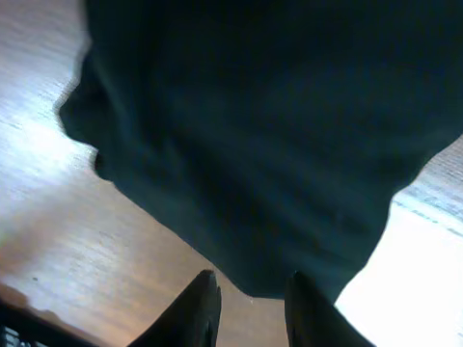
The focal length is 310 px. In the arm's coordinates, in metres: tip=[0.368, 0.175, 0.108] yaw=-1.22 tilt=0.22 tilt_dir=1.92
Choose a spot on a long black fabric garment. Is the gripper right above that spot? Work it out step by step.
Long black fabric garment: at (265, 111)
Where the gripper would land: (291, 157)
Offset right in the picture ≈ -0.018 m
Offset up in the picture ≈ 0.027 m
Picture right, in the arm's axes = (cos(yaw), sin(yaw)) = (cos(-1.22), sin(-1.22)) = (0.344, -0.939)
Picture up, in the arm's axes = (-sin(yaw), cos(yaw)) = (0.939, 0.344)
Move = offset right × picture right + offset up × picture up = -0.018 × (0.344, -0.939) + 0.027 × (0.939, 0.344) = (0.019, 0.026) m
Goal = tip + move = (0.368, 0.175) + (0.019, 0.026) = (0.387, 0.201) m
Length of the move = √(0.019² + 0.026²) = 0.032 m
Lined up (within 0.02 m)? 0.032 ≥ 0.02, so no
